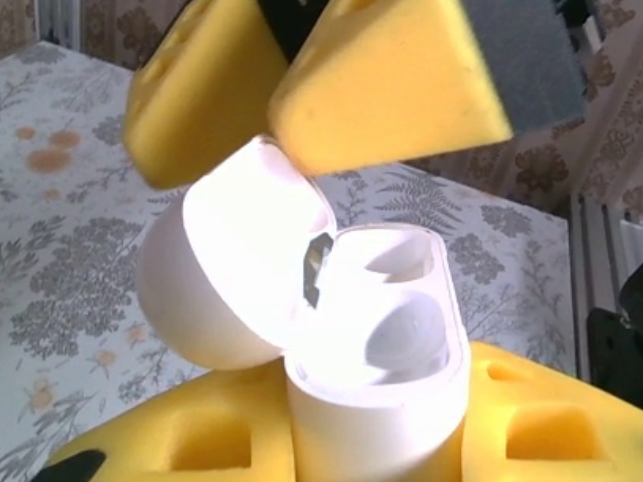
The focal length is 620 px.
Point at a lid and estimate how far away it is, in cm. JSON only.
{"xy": [221, 288], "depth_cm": 6.1}
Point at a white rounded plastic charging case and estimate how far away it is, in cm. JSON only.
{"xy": [376, 356], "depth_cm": 6.8}
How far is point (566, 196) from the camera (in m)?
0.787
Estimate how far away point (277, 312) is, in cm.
6.8
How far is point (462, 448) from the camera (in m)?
0.067
